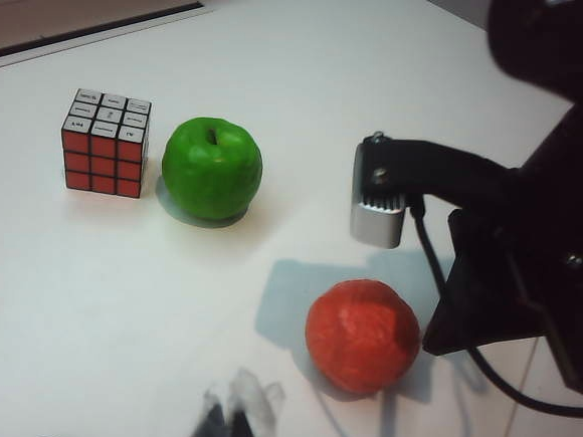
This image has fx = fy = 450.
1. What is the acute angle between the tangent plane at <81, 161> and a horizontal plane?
89°.
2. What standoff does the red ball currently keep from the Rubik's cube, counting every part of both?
16.9 cm.
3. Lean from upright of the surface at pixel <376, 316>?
82°.
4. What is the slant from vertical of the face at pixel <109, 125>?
90°.
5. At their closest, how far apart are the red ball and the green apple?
10.6 cm.
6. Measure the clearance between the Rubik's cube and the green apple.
1.2 cm.
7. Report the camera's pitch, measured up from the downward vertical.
48°.
